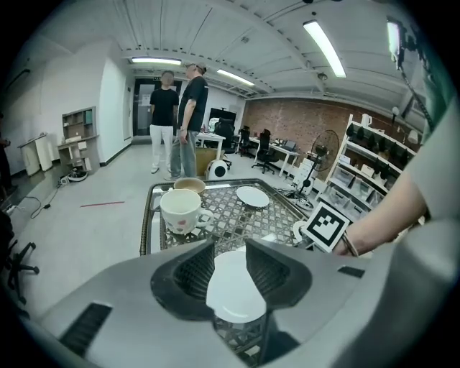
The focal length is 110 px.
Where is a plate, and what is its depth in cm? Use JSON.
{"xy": [251, 195], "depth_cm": 50.7}
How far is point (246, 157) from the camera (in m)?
4.105
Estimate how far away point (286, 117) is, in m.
3.064
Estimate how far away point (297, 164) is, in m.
3.014
